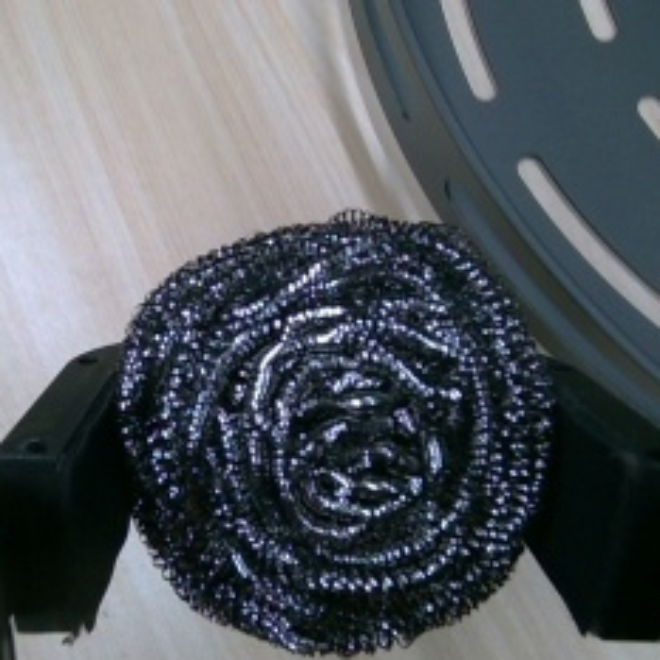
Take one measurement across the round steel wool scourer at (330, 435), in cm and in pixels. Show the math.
Actual size ≈ 4.7 cm
Edge pixels: (134, 469), (550, 399)
Size in the image = √((550 − 134)² + (469 − 399)²) = 422 px
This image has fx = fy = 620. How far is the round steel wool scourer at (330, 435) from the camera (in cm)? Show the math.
Distance = focal length × actual size / size in the image = 620 × 4.7 / 422 = 6.9 cm
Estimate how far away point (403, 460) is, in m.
0.06
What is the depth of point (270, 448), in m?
0.07
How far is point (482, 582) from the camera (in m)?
0.07
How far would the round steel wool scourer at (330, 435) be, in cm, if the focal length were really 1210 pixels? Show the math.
Distance = focal length × actual size / size in the image = 1210 × 4.7 / 422 = 13.5 cm
